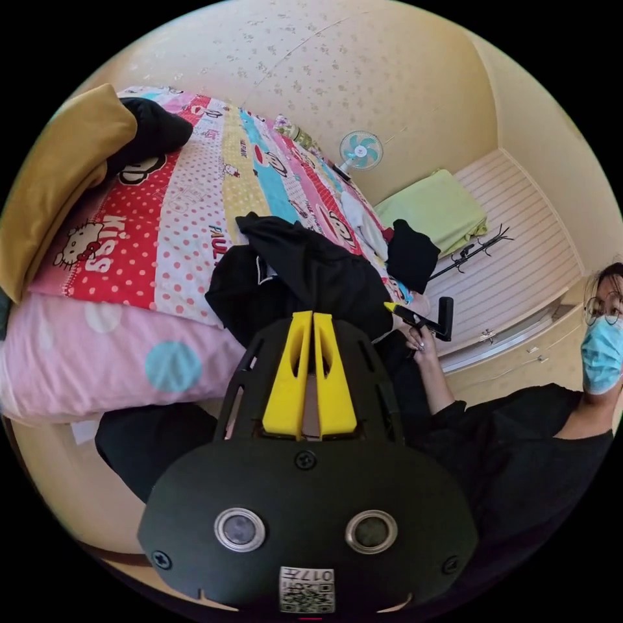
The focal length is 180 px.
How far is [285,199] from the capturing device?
1.607 ft

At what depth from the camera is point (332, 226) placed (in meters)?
0.65

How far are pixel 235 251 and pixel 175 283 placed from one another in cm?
10.0

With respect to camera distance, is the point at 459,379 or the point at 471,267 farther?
the point at 471,267

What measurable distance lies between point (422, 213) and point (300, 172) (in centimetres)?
193.8

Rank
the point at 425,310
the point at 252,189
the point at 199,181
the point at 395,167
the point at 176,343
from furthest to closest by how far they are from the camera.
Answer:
the point at 395,167, the point at 425,310, the point at 252,189, the point at 199,181, the point at 176,343

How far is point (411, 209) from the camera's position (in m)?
1.91

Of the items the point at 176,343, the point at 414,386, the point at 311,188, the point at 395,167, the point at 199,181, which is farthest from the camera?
the point at 395,167

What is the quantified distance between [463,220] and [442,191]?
477 mm

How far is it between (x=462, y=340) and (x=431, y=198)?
1.89 metres

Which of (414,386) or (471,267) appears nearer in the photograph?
(414,386)

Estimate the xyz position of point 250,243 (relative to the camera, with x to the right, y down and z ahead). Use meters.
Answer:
(-0.104, -0.122, 0.272)

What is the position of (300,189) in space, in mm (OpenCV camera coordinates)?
(-57, -511, 619)

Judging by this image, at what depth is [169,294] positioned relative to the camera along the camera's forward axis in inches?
6.79

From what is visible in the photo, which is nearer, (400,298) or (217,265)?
(217,265)

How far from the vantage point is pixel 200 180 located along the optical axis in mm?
283

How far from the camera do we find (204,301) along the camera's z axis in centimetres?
20.6

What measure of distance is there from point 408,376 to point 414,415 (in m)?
0.13

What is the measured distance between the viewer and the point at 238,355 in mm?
232

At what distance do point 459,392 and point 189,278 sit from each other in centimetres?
180.7

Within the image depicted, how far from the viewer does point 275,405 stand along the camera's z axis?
6.7 cm

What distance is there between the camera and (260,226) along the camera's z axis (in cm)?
28.3

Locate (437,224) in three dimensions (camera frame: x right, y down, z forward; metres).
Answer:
(1.510, -1.161, 1.781)
